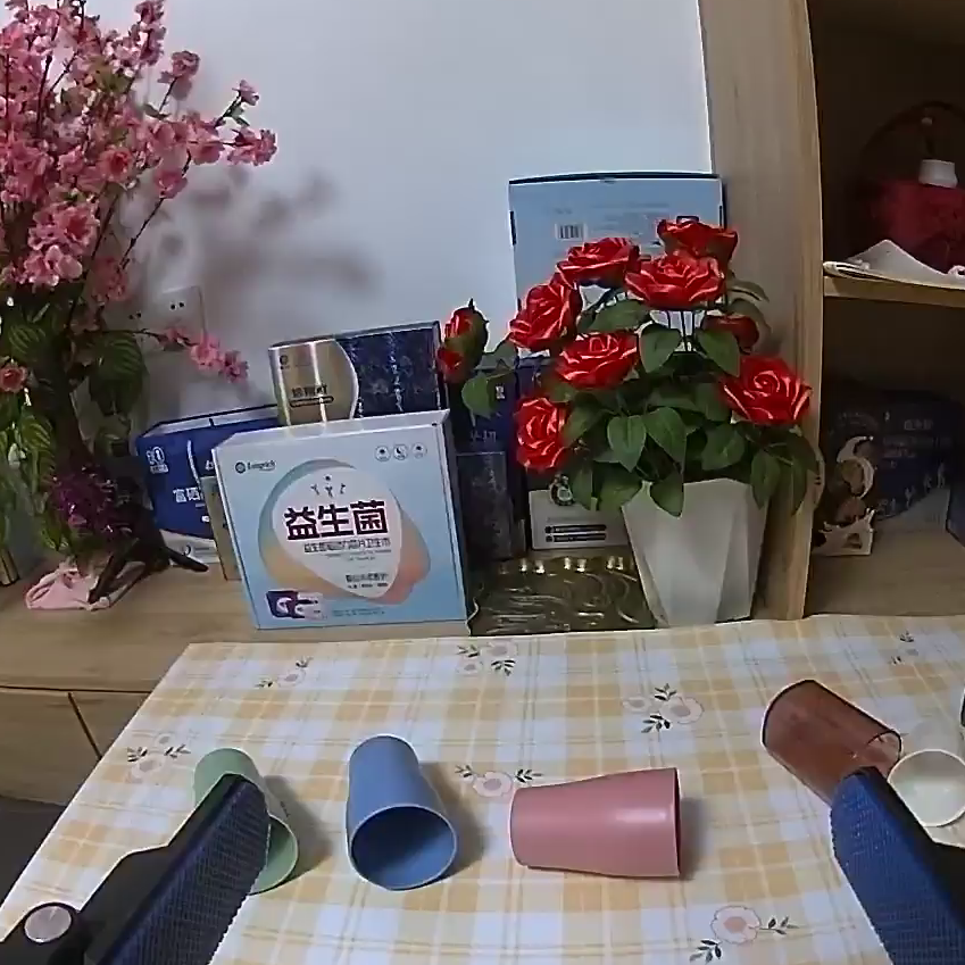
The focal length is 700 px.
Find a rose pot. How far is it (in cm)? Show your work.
Pixel: (698, 560)
Endpoints: (636, 562), (760, 544)
Size in the image = sqrt((760 - 636)^2 + (562 - 544)^2) = 125 px
Physical size: about 13.0 cm
Depth = focal length * physical size / size in the image = 700 * 13.0 / 125 = 72.8 cm
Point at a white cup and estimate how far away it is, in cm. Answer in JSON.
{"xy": [932, 775], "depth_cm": 43.3}
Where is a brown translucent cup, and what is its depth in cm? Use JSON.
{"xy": [818, 734], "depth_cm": 46.3}
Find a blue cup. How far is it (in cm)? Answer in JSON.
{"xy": [401, 838], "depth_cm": 46.2}
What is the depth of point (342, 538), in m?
0.767
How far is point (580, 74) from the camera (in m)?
0.764
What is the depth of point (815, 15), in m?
0.632
